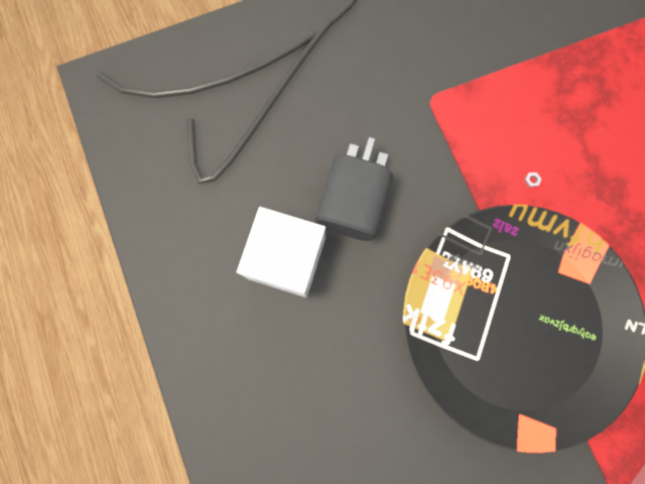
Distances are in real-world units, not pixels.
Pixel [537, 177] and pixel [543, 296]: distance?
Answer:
8 cm.
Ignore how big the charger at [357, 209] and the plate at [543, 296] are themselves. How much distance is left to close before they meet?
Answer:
3 cm.
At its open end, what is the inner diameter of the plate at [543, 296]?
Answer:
16 cm.
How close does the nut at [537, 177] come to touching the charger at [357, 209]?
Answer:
10 cm.
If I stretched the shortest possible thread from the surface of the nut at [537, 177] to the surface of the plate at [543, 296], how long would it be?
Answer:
2 cm.
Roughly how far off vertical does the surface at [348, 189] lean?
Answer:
90°.
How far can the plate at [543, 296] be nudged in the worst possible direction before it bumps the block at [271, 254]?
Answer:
6 cm.
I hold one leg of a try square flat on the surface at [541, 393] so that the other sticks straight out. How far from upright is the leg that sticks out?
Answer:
0°.
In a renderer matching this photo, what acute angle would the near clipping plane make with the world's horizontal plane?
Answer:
11°.
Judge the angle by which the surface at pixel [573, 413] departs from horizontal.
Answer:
26°.
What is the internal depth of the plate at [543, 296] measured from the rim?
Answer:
1 cm.
